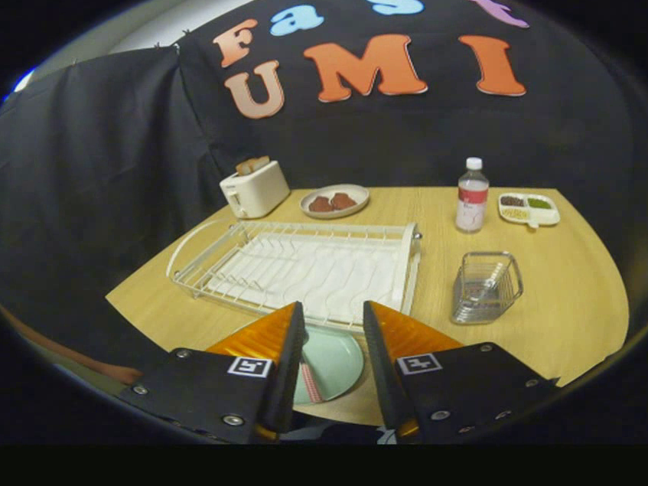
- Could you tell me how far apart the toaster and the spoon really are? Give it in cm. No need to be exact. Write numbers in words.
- Fifty-four centimetres.
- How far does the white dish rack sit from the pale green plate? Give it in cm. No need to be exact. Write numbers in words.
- Twenty-three centimetres.
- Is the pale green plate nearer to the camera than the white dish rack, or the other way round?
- The pale green plate.
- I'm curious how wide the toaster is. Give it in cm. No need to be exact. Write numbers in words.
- Fourteen centimetres.
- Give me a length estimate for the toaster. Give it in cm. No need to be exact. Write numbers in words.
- Twenty centimetres.
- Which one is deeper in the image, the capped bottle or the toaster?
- The toaster.
